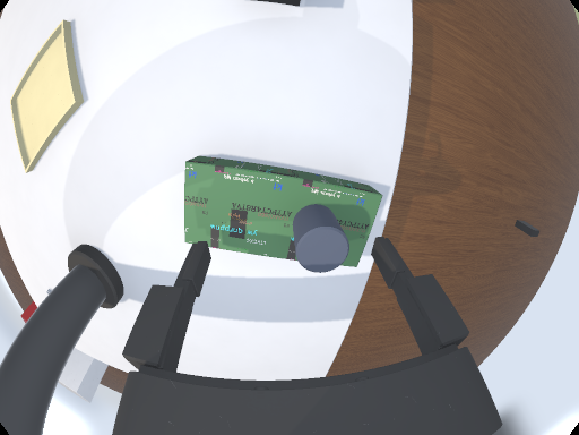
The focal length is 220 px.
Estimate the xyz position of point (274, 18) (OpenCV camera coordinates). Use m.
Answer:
(-0.011, -0.148, 0.117)

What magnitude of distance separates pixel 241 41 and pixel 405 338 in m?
2.174

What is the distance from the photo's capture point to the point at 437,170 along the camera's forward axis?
3.252 ft

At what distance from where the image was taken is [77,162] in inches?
5.83

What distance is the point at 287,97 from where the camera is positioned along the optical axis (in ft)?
0.474

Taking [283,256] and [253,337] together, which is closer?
[283,256]

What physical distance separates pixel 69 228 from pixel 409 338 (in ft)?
7.365

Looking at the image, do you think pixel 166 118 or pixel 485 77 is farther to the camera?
pixel 485 77

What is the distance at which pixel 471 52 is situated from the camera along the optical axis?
0.700 meters

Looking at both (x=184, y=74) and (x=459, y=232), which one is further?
(x=459, y=232)

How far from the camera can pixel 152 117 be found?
0.142 meters

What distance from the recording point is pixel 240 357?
266mm

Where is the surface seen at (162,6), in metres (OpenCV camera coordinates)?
(-0.107, -0.177, 0.101)

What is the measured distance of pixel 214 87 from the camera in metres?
0.138

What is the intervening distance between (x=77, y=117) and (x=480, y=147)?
1615 mm

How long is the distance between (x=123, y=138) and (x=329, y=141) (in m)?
0.176

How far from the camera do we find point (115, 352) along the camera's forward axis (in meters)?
0.284
